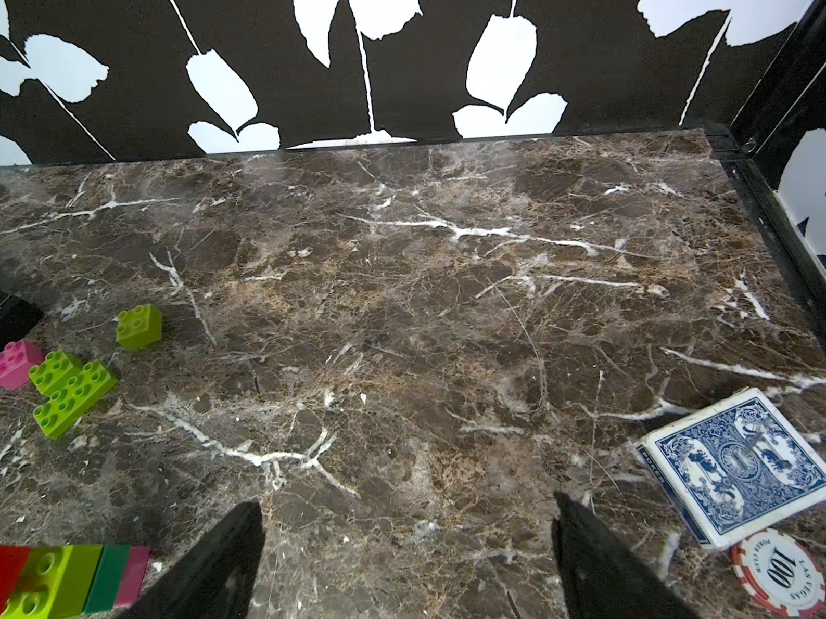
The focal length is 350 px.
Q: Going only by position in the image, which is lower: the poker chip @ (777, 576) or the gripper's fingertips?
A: the poker chip @ (777, 576)
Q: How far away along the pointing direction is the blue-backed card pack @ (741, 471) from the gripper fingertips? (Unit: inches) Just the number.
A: 3.9
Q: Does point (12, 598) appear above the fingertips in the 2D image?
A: no
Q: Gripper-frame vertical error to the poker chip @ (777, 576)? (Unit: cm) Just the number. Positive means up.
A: -13.3
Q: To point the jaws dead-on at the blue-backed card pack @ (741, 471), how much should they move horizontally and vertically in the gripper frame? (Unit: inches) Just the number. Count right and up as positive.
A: (8.5, -3.7)
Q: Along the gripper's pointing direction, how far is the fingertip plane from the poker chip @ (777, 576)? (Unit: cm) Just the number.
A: 6.0
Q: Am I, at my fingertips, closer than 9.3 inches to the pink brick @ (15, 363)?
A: no
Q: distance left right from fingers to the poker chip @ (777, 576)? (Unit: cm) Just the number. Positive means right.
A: 22.0
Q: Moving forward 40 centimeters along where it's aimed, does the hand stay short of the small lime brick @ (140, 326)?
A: no
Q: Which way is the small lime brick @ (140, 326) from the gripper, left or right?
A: left
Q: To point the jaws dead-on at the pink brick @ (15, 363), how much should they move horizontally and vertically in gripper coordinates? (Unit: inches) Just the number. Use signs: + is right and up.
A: (-14.7, -3.9)
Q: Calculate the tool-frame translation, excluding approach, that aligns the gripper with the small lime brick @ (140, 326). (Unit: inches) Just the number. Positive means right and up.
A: (-10.1, -2.8)
